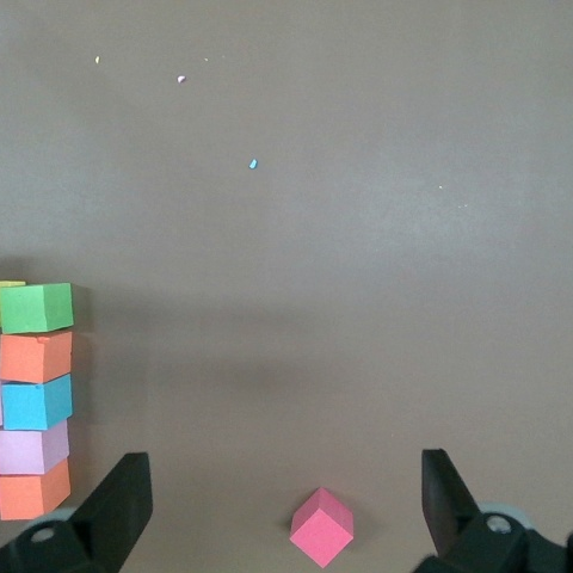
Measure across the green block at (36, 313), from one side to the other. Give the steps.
True size: about 6.1 cm
Edges: (34, 285), (38, 332)
Size in pixels = sqrt((38 - 34)^2 + (332 - 285)^2) = 47 px
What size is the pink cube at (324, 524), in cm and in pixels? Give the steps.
True size: about 7.6 cm
Edges: (301, 548), (343, 506)
Size in pixels = sqrt((343 - 301)^2 + (548 - 506)^2) = 59 px
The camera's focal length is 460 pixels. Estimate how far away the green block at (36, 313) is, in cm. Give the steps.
Depth = focal length * true size / size in pixels = 460 * 6.1 / 47 = 59.7 cm
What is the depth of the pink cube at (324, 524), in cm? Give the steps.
Depth = focal length * true size / size in pixels = 460 * 7.6 / 59 = 59.3 cm
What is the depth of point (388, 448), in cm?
63.9
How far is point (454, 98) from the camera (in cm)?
59.5
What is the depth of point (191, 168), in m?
0.619
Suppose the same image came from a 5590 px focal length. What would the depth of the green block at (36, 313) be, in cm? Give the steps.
Depth = focal length * true size / size in pixels = 5590 * 6.1 / 47 = 725.5 cm
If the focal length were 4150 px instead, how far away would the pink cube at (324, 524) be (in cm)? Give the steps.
Depth = focal length * true size / size in pixels = 4150 * 7.6 / 59 = 534.6 cm
